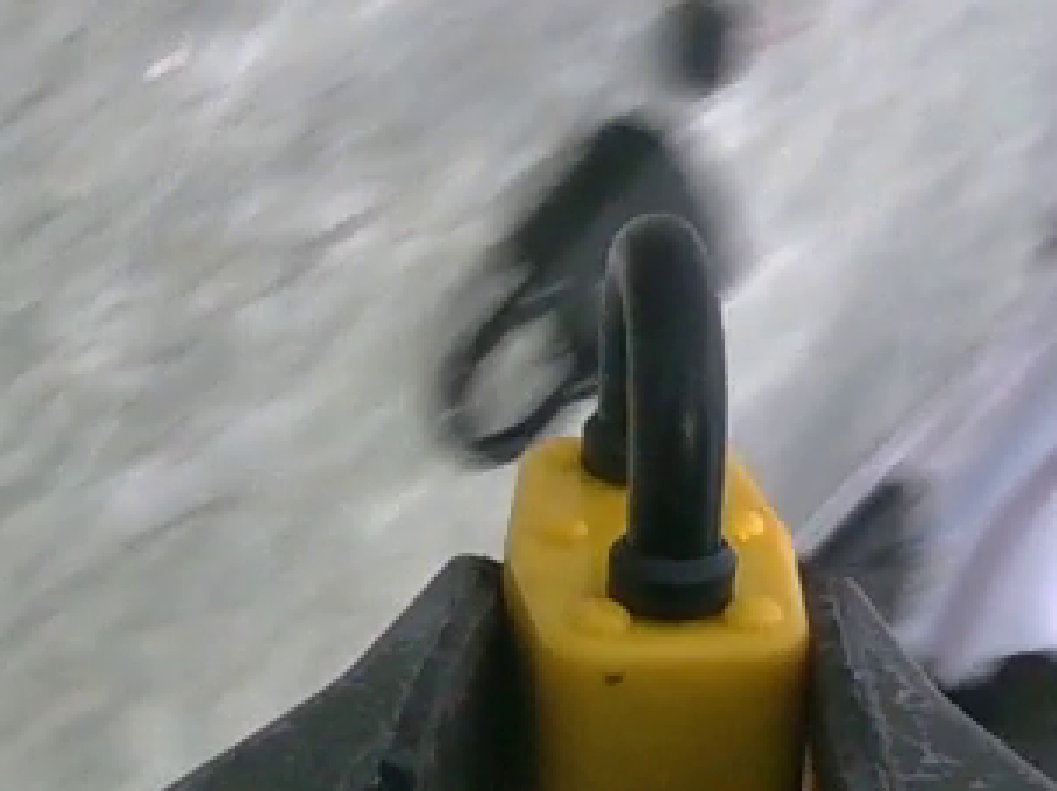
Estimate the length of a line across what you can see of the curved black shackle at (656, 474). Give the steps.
Real size ≈ 3.5 cm
Opposite edges: (647, 219), (662, 617)
Apparent size = √((662 − 647)² + (617 − 219)²) = 398 px
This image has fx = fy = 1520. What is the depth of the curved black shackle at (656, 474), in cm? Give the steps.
Depth = focal length × real size / apparent size = 1520 × 3.5 / 398 = 13.4 cm
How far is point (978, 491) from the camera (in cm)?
67.4
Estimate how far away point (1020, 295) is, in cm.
65.4
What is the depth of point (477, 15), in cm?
33.3
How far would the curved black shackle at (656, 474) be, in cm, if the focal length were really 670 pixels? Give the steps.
Depth = focal length × real size / apparent size = 670 × 3.5 / 398 = 5.9 cm
